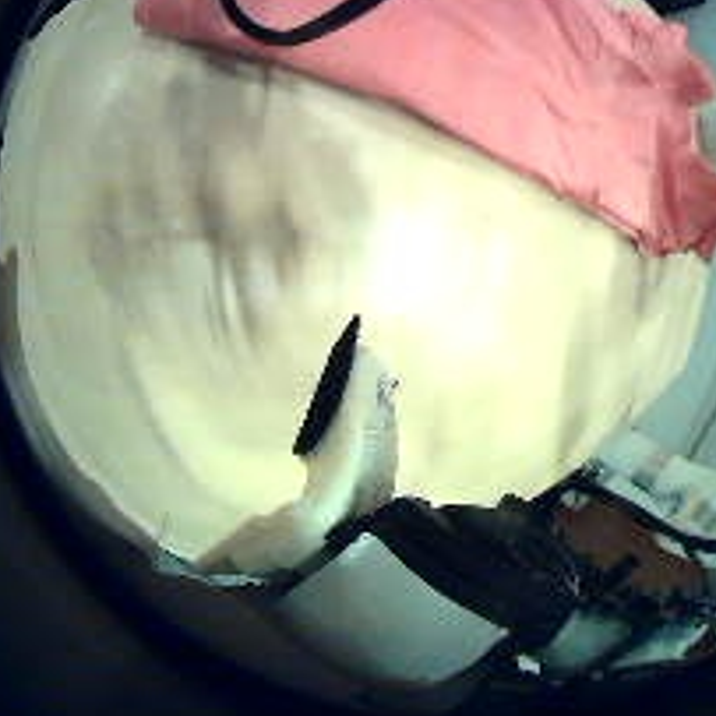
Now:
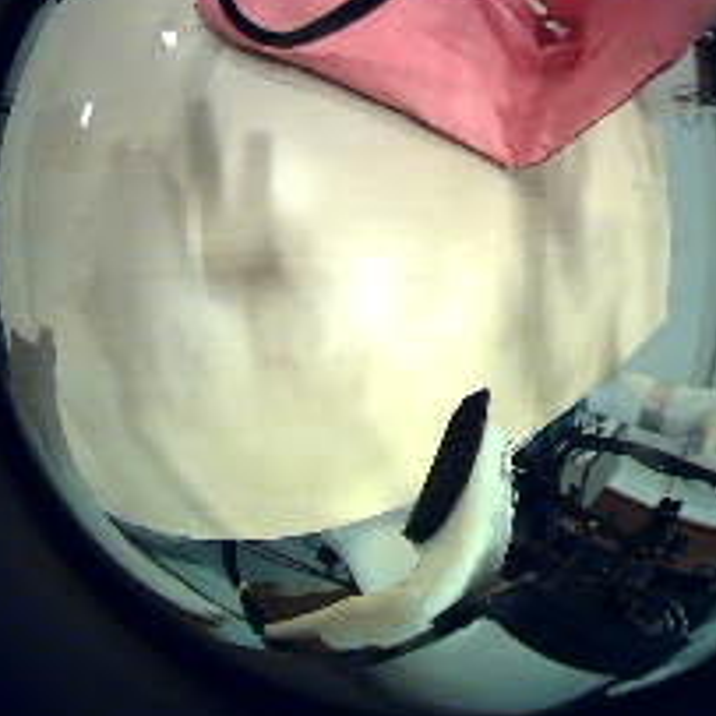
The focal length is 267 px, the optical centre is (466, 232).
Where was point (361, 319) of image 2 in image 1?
[401, 473]
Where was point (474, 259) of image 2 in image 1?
[504, 410]
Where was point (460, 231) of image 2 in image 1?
[494, 395]
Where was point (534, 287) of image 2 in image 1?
[558, 407]
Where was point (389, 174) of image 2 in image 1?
[424, 375]
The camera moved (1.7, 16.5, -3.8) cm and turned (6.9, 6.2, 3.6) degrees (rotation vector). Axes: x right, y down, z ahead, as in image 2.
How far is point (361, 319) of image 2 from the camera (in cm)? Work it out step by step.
Match in image 1: (401, 473)
Lens distortion: too large to triangulate
Depth ≈ 17.9 cm
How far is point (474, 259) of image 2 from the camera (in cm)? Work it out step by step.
Match in image 1: (504, 410)
Lens distortion: too large to triangulate
Depth ≈ 23.8 cm
